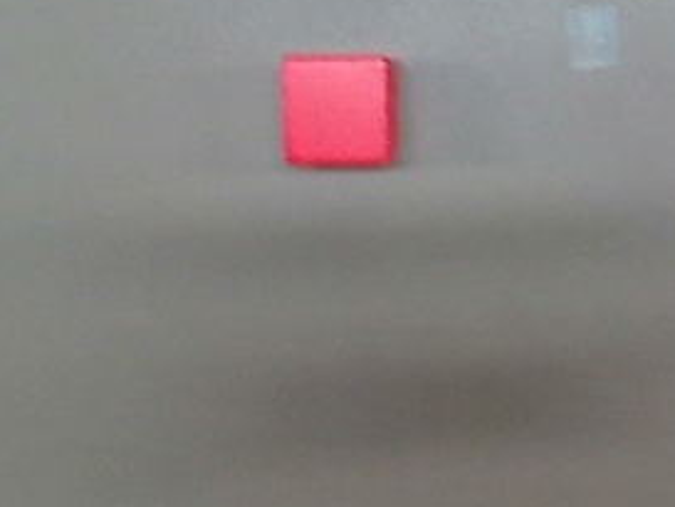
**Question:** Range to the point at (493, 379)?
A) 501 mm
B) 269 mm
C) 933 mm
**Answer:** A

**Question:** How far is the point at (13, 149) away from the point at (592, 211)?
A) 294 mm
B) 616 mm
**Answer:** A

**Question:** How far off is the point at (152, 166) from whoever took this picture?
A) 743 mm
B) 339 mm
C) 502 mm
**Answer:** C

**Question:** Compute the norm of the vector from the point at (493, 379) to the point at (152, 166).
A) 144 mm
B) 101 mm
C) 206 mm
**Answer:** C

**Question:** What is the depth value of the point at (13, 149)?
A) 509 mm
B) 752 mm
**Answer:** A

**Question:** Please estimate how far the point at (639, 503) lies from the point at (137, 295).
A) 289 mm
B) 145 mm
C) 575 mm
**Answer:** A

**Question:** Camera distance of the point at (639, 503)?
A) 253 mm
B) 503 mm
**Answer:** B

